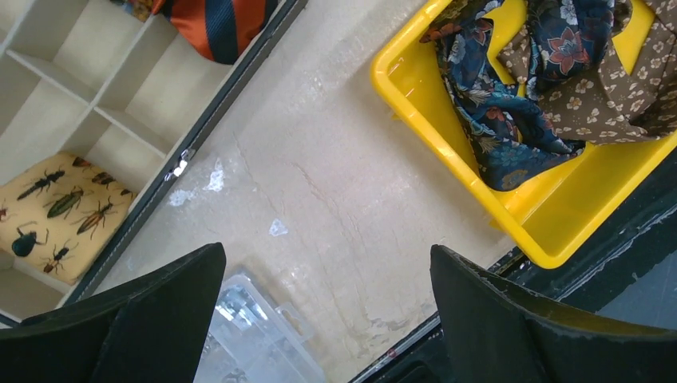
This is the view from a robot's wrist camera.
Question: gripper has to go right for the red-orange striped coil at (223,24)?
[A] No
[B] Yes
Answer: [A]

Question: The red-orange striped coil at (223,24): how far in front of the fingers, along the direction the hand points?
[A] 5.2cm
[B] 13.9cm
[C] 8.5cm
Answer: [B]

